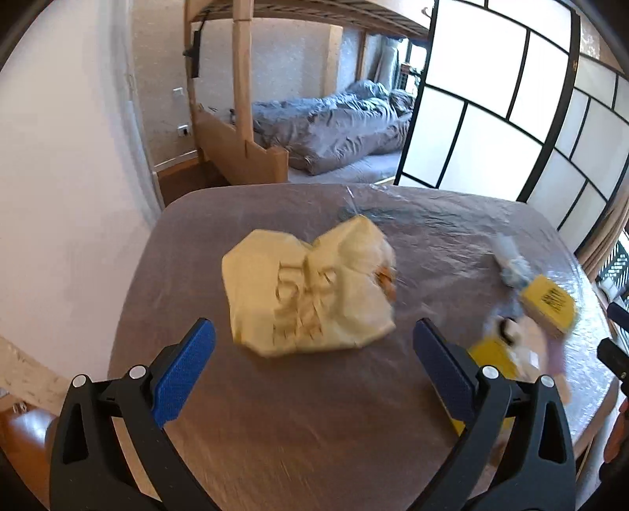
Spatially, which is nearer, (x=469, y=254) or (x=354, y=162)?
(x=469, y=254)

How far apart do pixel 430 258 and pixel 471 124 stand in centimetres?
110.5

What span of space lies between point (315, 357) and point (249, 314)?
0.198 ft

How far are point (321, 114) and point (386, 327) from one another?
5.703 feet

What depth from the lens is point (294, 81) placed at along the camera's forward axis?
221.6 centimetres

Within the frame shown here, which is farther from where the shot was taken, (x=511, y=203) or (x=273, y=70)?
(x=273, y=70)

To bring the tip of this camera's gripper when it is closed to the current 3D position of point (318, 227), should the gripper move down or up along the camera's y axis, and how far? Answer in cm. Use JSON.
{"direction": "up", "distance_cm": 6.5}

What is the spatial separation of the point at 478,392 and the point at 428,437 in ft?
0.36

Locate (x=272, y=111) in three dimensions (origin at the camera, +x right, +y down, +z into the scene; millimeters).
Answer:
(-349, -1235, 1768)

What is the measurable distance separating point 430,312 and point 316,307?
0.12m

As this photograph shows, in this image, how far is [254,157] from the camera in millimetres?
942

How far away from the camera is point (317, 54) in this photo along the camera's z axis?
81.41 inches

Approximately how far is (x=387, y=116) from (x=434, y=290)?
6.859 feet

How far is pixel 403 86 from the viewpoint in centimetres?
249.8

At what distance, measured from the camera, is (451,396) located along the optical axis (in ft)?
0.22

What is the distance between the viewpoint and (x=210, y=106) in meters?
1.90

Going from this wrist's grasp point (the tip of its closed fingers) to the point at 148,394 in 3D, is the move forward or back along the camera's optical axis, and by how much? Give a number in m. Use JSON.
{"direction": "back", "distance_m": 0.075}

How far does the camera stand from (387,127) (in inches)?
60.68

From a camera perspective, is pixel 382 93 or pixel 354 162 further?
pixel 382 93

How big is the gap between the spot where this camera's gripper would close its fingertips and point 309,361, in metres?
0.05

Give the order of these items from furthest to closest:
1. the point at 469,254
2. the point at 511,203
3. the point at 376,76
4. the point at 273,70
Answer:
the point at 376,76 → the point at 273,70 → the point at 511,203 → the point at 469,254

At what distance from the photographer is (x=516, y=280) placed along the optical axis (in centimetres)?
19.3

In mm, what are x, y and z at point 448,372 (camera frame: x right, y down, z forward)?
(50, 43, 71)

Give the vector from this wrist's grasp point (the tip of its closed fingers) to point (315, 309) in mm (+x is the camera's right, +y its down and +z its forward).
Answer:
(1, -4, 6)

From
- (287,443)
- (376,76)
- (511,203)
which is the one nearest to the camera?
(287,443)

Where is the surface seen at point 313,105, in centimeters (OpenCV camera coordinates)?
(0.2, -139.3, 191.5)

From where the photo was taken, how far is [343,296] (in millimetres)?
141
